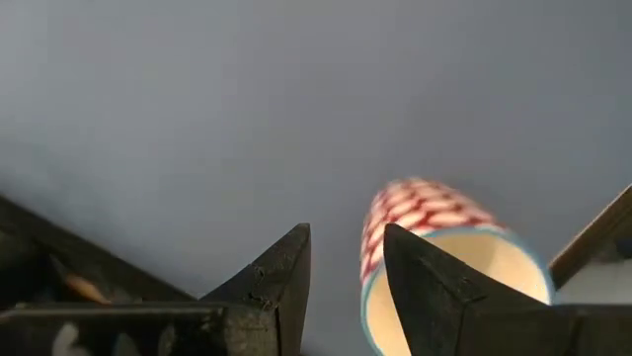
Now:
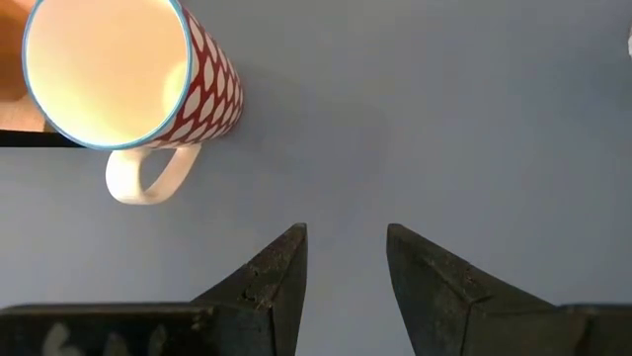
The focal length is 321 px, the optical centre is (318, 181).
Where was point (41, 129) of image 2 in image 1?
out of view
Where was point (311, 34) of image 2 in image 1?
out of view
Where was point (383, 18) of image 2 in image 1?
out of view
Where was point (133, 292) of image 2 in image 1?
out of view
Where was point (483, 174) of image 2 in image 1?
out of view
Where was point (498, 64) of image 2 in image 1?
out of view
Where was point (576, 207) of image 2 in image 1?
[515, 15]
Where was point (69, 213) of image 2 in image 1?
out of view
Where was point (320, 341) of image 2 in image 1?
[201, 116]
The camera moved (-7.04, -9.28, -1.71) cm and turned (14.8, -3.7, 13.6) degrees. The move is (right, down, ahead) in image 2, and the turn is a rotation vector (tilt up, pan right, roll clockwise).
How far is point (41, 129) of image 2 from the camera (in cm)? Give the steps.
In image 1: out of view, so can't triangulate
Depth ≈ 21.6 cm
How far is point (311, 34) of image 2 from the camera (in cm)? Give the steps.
In image 1: out of view, so can't triangulate
Depth ≈ 22.8 cm
